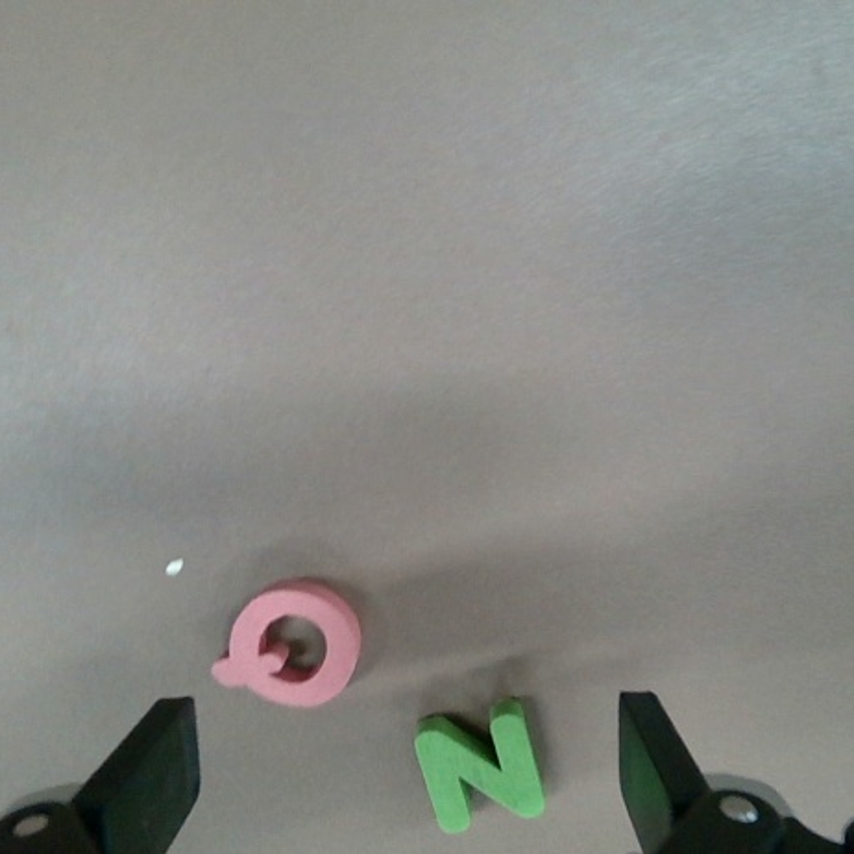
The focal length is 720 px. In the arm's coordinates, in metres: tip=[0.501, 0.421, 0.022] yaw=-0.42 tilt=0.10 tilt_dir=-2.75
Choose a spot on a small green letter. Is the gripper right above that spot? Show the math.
Small green letter: pixel (457, 762)
Where the gripper would land: (420, 653)
Offset right in the picture ≈ 0.010 m
Offset up in the picture ≈ -0.026 m
Picture right, in the arm's axes = (cos(yaw), sin(yaw)) = (cos(-0.42), sin(-0.42)) = (0.913, -0.408)
Picture up, in the arm's axes = (-sin(yaw), cos(yaw)) = (0.408, 0.913)
Move = offset right · picture right + offset up · picture up = 0.010 · (0.913, -0.408) + (-0.026) · (0.408, 0.913) = (-0.001, -0.028) m
Goal = tip + move = (0.501, 0.421) + (-0.001, -0.028) = (0.500, 0.393) m
Length of the move = √((-0.001)² + (-0.028)²) = 0.028 m
Lined up (within 0.02 m)? 0.028 ≥ 0.02, so no
